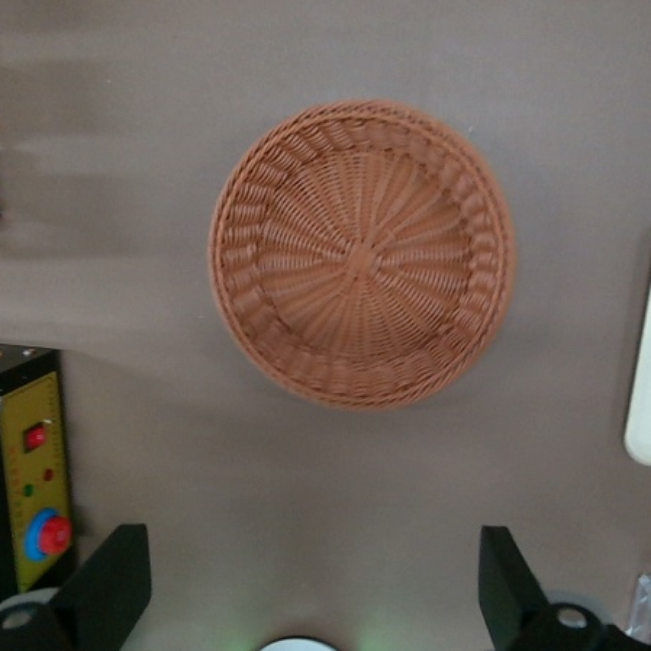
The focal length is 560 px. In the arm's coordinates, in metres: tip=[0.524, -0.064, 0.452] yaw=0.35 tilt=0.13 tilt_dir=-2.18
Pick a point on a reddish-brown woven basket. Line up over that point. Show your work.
Reddish-brown woven basket: at (361, 251)
Going straight down, the gripper lands at: (390, 305)
Error right in the picture ≈ -0.029 m
Error up in the picture ≈ 0.055 m
Picture right, in the arm's axes = (cos(yaw), sin(yaw)) = (cos(0.35), sin(0.35)) = (0.939, 0.343)
Picture up, in the arm's axes = (-sin(yaw), cos(yaw)) = (-0.343, 0.939)
Move = error right × picture right + error up × picture up = -0.029 × (0.939, 0.343) + 0.055 × (-0.343, 0.939) = (-0.046, 0.042) m
Target = tip + move = (0.524, -0.064) + (-0.046, 0.042) = (0.478, -0.022) m
Length of the move = √((-0.046)² + 0.042²) = 0.062 m
Lined up before the move (within 0.02 m)? 0.062 ≥ 0.02, so no
